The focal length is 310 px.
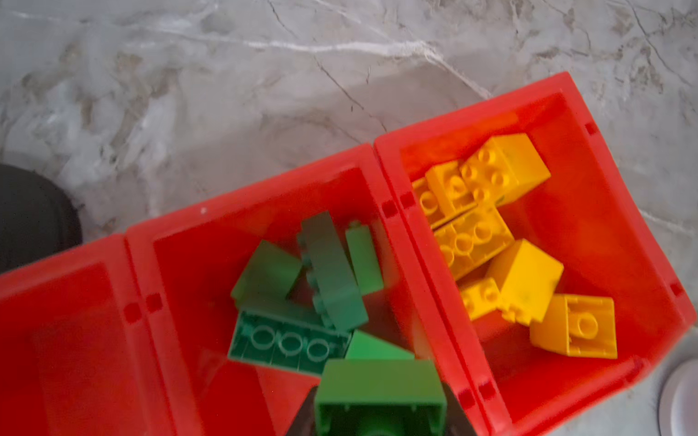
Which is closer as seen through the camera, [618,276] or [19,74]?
[618,276]

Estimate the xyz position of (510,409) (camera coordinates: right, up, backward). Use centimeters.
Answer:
(9.6, -10.6, -17.0)

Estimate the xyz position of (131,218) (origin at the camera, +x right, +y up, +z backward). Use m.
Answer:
(-0.149, 0.000, -0.230)

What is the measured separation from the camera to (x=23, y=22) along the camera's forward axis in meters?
0.264

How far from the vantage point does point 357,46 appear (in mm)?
260

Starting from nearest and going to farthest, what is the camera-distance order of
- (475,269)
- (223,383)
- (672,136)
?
(223,383) → (475,269) → (672,136)

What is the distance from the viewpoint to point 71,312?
7.93 inches

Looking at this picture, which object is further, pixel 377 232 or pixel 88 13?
pixel 88 13

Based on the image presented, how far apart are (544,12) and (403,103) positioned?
0.159 meters

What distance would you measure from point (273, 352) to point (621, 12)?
39.7 cm

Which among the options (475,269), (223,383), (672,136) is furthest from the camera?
(672,136)

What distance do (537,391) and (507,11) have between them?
287 millimetres

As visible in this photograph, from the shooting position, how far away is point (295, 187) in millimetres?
153

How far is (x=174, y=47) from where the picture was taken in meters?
0.259

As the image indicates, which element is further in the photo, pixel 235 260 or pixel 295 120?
pixel 295 120

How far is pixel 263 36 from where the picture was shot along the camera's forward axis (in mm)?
262

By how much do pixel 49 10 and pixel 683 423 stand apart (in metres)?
0.538

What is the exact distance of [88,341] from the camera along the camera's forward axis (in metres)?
0.211

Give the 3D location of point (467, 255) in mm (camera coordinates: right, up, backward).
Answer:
(80, -24, -200)

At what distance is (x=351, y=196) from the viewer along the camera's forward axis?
185mm

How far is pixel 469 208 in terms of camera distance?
0.202 meters

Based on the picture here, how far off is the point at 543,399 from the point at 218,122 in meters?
0.278

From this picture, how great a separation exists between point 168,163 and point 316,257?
138 mm
